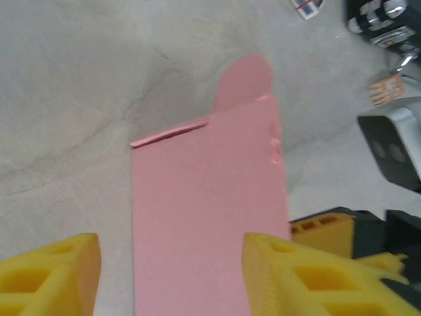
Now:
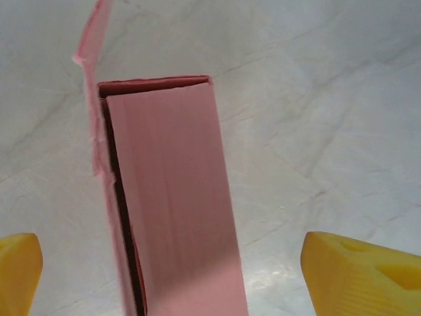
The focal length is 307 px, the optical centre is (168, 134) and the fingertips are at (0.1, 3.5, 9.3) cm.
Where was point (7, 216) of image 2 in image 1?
[43, 218]
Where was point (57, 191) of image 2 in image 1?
[92, 201]
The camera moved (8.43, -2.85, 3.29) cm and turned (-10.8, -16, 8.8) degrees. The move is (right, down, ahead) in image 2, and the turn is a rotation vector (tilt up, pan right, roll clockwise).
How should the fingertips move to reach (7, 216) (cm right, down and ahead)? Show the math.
In image 1: (43, 218)
Lens distortion: small
Corrected for the turn = (43, 218) rotated by (10.8, 16, -8.8) degrees = (146, 165)
Shift in x = 146 - 7 = 139 px
Pixels from centre = 146 - 168 = -22 px
Depth = (focal length · move right - pixels from centre · move ahead) / shift = (307 · 8.43 - (-22) · 3.29) / 139 = (2588.01 - (-72.38)) / 139 = 2660.39 / 139 = 19.1 cm
Right of the camera = (x - centre x) · depth / focal length = (7 - 168) · 19.1 / 307 = -10.0 cm
Down from the camera = (y - centre y) · depth / focal length = (216 - 134) · 19.1 / 307 = 5.1 cm
Offset = (right, down, depth) - fingertips = (-10.0, 5.1, 19.1) - (0.1, 3.5, 9.3) = (-10.1, 1.6, 9.8) cm
Would the fingertips close on that exact spot? no
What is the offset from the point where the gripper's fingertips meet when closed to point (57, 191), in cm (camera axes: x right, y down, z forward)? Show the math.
In image 1: (92, 201)
Lens distortion: small
Corrected for the turn = (92, 201) rotated by (10.8, 16, -8.8) degrees = (186, 145)
Shift in x = 186 - 57 = 129 px
Pixels from centre = 186 - 168 = 18 px
Depth = (focal length · move right - pixels from centre · move ahead) / shift = (307 · 8.43 - 18 · 3.29) / 129 = (2588.01 - 59.22) / 129 = 2528.79 / 129 = 19.6 cm
Right of the camera = (x - centre x) · depth / focal length = (57 - 168) · 19.6 / 307 = -7.1 cm
Down from the camera = (y - centre y) · depth / focal length = (191 - 134) · 19.6 / 307 = 3.6 cm
Offset = (right, down, depth) - fingertips = (-7.1, 3.6, 19.6) - (0.1, 3.5, 9.3) = (-7.2, 0.1, 10.3) cm
Would the fingertips close on that exact spot? no
